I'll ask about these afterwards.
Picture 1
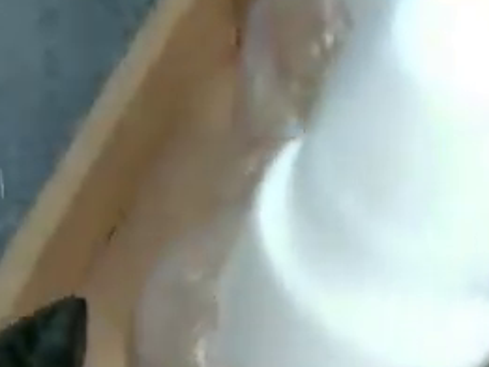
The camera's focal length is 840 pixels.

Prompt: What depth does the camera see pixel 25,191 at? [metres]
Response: Approximately 0.191 meters.

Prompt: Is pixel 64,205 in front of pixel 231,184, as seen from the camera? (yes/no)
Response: yes

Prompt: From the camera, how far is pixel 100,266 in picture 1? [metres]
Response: Its depth is about 0.186 meters.

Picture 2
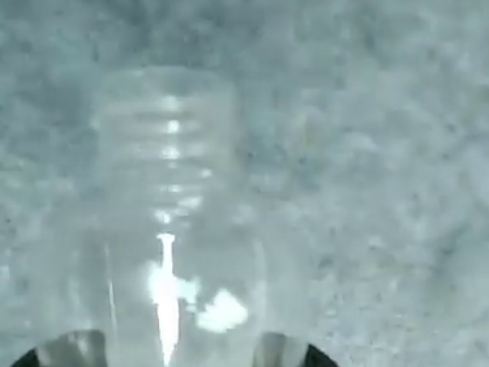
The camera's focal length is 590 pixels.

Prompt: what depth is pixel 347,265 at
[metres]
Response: Around 0.153 meters.

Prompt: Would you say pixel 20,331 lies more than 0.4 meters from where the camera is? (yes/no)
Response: no

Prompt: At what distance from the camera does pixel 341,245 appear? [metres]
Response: Close to 0.151 meters.

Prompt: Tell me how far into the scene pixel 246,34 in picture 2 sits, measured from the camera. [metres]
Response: Looks like 0.132 meters.

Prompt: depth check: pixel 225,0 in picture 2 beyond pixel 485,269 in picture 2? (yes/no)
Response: no

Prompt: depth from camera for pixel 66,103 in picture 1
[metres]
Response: Looks like 0.199 meters.

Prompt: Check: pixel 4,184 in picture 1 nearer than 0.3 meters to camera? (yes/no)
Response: yes

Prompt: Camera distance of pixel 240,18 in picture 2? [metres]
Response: Roughly 0.130 meters from the viewpoint.

